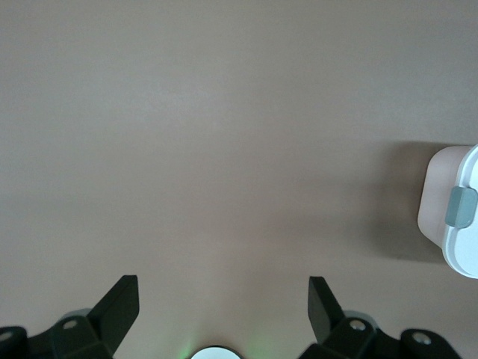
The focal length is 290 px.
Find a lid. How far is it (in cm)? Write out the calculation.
Pixel: (460, 241)
Endpoints: (460, 164), (460, 273)
Size in the image = 273 - 164 = 109 px
Actual size ≈ 18.5 cm
Depth = focal length * actual size / size in the image = 290 * 18.5 / 109 = 49.2 cm
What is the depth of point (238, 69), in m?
0.58
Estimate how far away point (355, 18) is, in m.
0.56
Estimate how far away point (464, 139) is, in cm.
58.7
